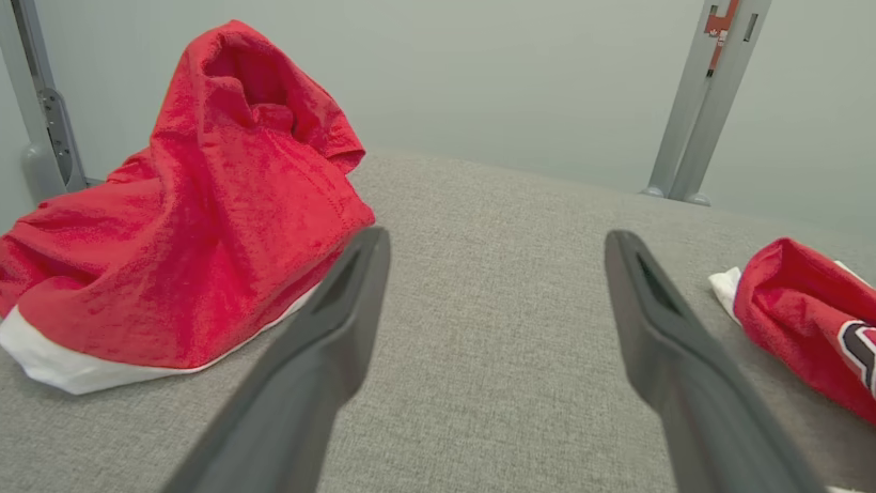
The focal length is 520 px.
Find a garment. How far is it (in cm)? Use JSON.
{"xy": [160, 263], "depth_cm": 22.6}
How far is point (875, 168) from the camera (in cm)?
70.4
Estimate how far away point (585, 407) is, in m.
0.243
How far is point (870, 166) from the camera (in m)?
0.703
